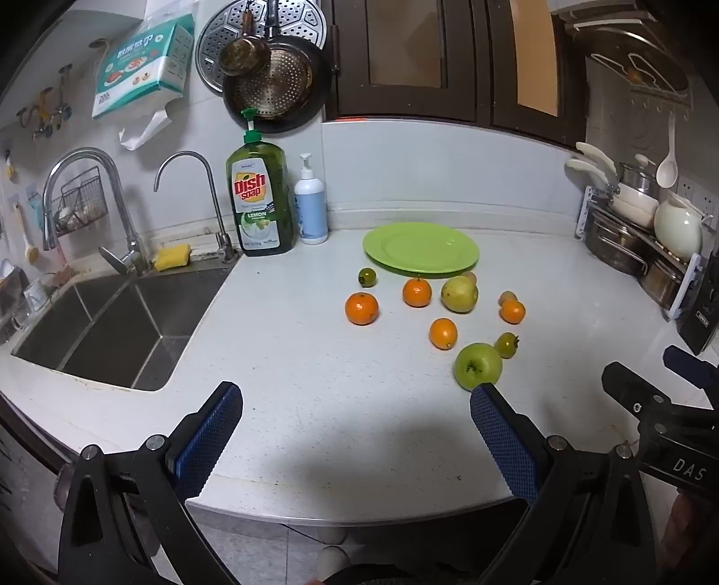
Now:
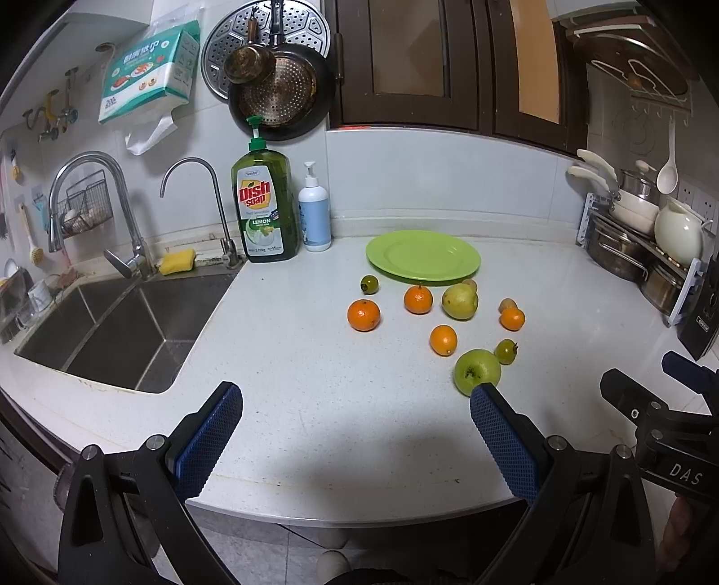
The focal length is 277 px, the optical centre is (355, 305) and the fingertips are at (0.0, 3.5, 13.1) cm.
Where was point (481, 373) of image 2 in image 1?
[482, 367]
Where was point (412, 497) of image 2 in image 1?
[412, 496]
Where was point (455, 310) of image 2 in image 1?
[455, 303]
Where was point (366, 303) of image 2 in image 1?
[363, 296]
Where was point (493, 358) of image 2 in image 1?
[494, 352]
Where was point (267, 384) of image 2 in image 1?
[263, 381]
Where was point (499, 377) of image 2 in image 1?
[500, 371]
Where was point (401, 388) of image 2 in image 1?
[401, 382]
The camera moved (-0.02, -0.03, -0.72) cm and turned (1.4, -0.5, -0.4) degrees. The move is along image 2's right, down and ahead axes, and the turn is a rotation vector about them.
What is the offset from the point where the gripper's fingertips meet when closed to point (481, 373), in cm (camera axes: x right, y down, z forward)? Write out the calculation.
Same point in image 1: (482, 367)
Lens distortion: small
With the camera's turn undone = (482, 367) rotated by (-1.4, 0.5, 0.4) degrees = (485, 375)
Parallax in x = 485 − 481 = 4 px, too small to triangulate
Estimated depth ≈ 24.3 cm
Right of the camera ≈ 12.2 cm
Down from the camera ≈ 6.5 cm
Offset = (right, down, depth) − fingertips = (12.2, 6.5, 24.3) − (0.0, 3.5, 13.1) = (12.2, 3.0, 11.2) cm
Between the fingers? no
